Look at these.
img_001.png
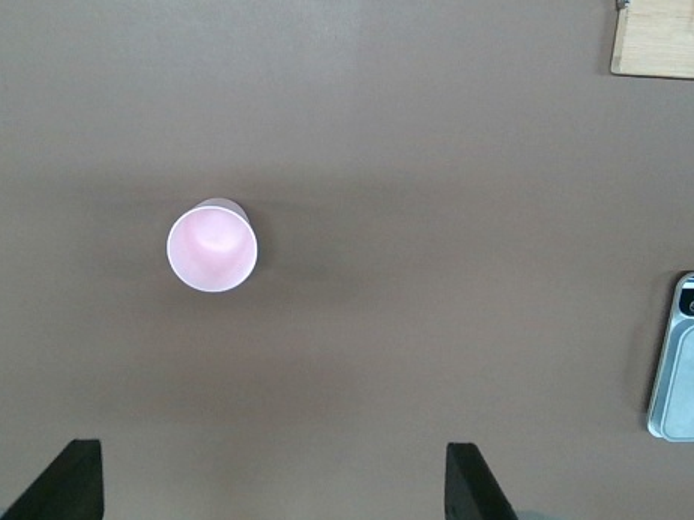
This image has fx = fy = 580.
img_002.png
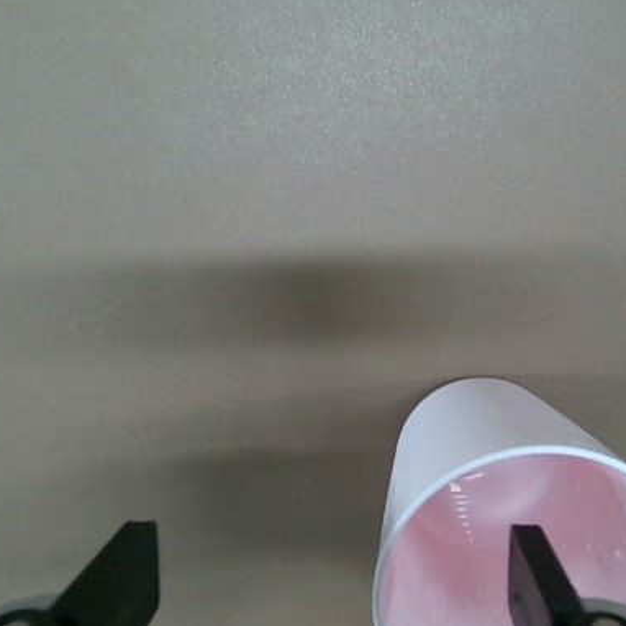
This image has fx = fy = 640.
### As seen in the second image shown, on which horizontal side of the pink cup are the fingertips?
left

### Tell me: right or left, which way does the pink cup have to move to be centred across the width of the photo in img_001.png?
right

